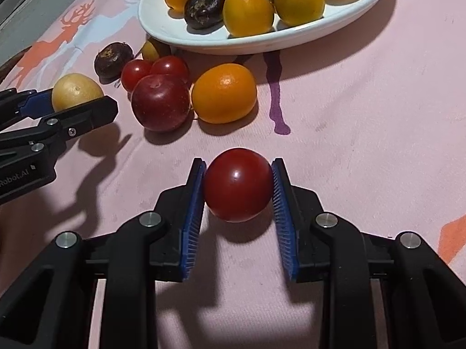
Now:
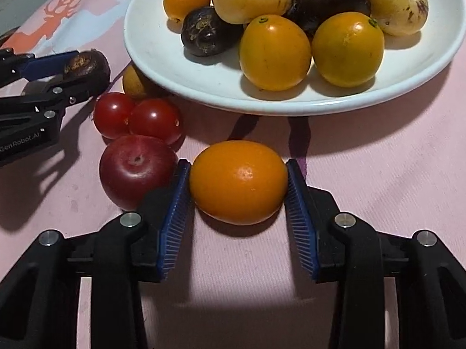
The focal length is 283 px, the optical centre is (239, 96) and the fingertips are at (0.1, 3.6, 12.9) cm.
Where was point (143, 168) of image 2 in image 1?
[161, 90]
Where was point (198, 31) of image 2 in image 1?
[196, 10]
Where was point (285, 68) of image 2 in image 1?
[255, 20]
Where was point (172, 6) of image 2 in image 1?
out of view
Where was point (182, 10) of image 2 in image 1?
out of view
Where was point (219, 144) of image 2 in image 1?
[213, 68]
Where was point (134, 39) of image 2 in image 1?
[149, 22]
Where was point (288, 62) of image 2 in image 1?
[257, 17]
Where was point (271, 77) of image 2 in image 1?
[245, 28]
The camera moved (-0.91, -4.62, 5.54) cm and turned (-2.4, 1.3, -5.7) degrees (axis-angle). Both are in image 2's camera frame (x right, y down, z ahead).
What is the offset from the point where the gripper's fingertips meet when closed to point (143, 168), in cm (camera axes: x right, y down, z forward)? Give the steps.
Match in image 1: (161, 90)
Lens distortion: small
Corrected for the turn = (161, 90) rotated by (2.4, -1.3, 5.7) degrees = (155, 70)
Disparity in y = 70 - 168 = -98 px
Pixels from centre = 70 - 96 = -26 px
Depth = (focal length × move down - pixels from centre × move ahead) / disparity = (283 × (-4.62) - (-26) × 5.54) / (-98) = (-1307.46 - (-144.04)) / (-98) = -1163.42 / (-98) = 11.9 cm
Right of the camera ≈ -4.3 cm
Down from the camera ≈ 3.3 cm
Offset = (right, down, depth) - fingertips = (-4.3, 3.3, 11.9) - (0.1, 3.6, 12.9) = (-4.4, -0.3, -1.0) cm
Between the fingers? maybe
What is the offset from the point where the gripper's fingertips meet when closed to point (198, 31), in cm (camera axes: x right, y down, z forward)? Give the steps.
Match in image 1: (196, 10)
Lens distortion: too large to triangulate
Estimated depth ≈ 17.2 cm
Right of the camera = (x - centre x) × depth / focal length = (198 - 239) × 17.2 / 283 = -2.5 cm
Down from the camera = (y - centre y) × depth / focal length = (31 - 96) × 17.2 / 283 = -4.0 cm
Offset = (right, down, depth) - fingertips = (-2.5, -4.0, 17.2) - (0.1, 3.6, 12.9) = (-2.6, -7.6, 4.3) cm
Between the fingers? no
